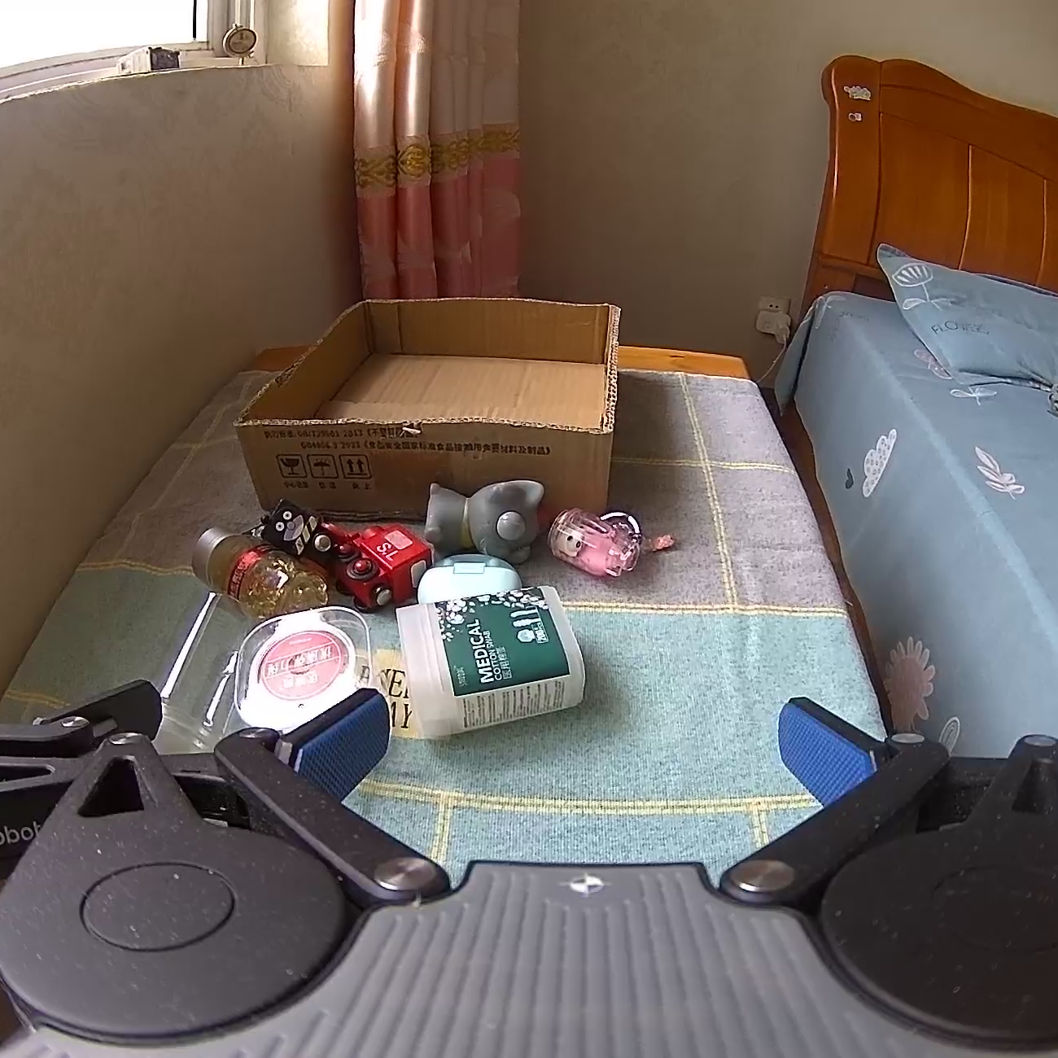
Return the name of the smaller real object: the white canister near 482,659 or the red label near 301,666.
red label
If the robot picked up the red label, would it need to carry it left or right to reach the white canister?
right
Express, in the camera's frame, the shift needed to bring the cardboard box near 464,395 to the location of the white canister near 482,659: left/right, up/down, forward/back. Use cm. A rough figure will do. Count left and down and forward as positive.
(-6, +19, -24)
